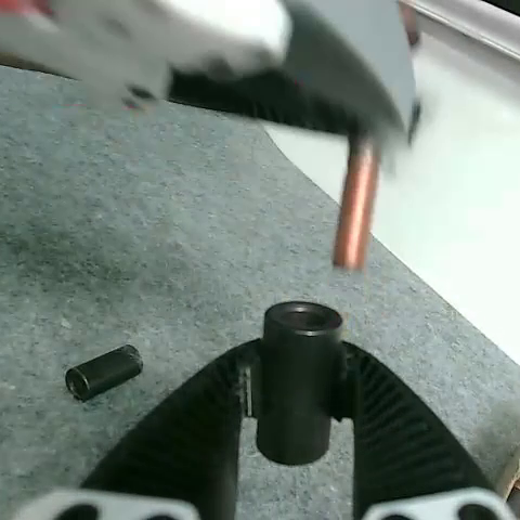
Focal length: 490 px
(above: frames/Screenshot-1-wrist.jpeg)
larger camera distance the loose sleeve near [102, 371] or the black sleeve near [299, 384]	the loose sleeve
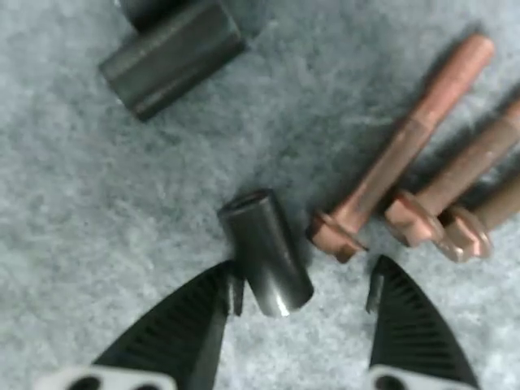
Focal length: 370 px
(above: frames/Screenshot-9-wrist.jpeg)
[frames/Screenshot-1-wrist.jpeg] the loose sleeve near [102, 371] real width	18 millimetres
